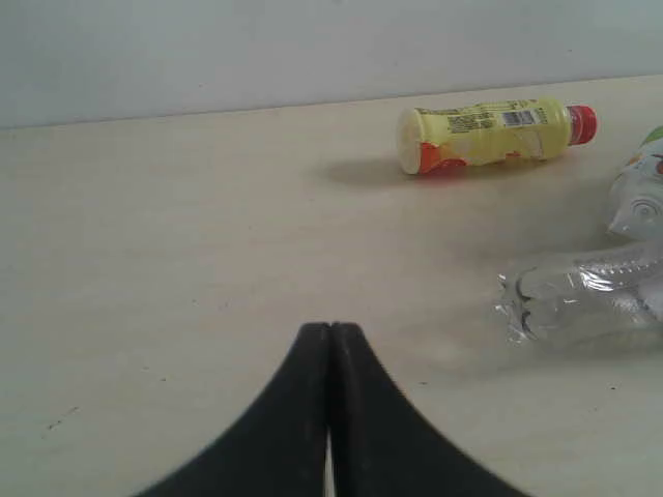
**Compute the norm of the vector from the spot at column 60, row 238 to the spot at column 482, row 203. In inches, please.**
Roughly 14.9 inches

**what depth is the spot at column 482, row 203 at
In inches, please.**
Roughly 18.8 inches

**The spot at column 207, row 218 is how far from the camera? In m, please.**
Roughly 0.464 metres

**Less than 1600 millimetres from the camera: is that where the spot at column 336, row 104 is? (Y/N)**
Y

